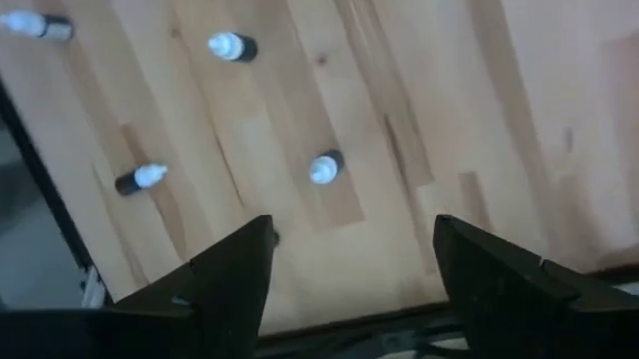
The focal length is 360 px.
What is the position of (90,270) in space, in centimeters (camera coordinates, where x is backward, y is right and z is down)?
(-36.2, -22.7, 9.1)

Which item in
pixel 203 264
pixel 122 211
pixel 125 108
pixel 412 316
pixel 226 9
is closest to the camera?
pixel 203 264

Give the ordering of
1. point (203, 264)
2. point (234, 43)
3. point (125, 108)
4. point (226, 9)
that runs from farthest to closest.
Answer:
1. point (125, 108)
2. point (226, 9)
3. point (234, 43)
4. point (203, 264)

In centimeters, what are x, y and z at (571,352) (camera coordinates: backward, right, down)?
(-5.5, 4.0, 2.7)

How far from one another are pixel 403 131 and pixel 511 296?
200 mm

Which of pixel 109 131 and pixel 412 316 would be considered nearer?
pixel 412 316

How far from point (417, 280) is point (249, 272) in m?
0.233

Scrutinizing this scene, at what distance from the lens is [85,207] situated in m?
0.347

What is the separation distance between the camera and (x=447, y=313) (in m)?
0.271

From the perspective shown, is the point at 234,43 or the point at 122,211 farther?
the point at 122,211

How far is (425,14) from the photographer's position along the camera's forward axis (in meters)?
0.236

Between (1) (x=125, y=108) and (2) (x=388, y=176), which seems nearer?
(2) (x=388, y=176)

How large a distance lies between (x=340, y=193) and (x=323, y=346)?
126 mm

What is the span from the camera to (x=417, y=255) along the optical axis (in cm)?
28.1

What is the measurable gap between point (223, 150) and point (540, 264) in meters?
0.261

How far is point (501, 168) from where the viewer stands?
0.818ft

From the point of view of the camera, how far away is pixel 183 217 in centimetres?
32.4

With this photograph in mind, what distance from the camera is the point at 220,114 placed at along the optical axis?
0.951ft

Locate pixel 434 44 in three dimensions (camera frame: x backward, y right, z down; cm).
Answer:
(-24.0, 7.8, -9.1)

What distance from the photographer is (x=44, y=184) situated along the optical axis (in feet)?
1.154

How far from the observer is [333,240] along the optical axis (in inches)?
11.63

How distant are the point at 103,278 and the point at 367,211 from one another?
27.8 cm

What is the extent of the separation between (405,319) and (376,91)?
0.178 m
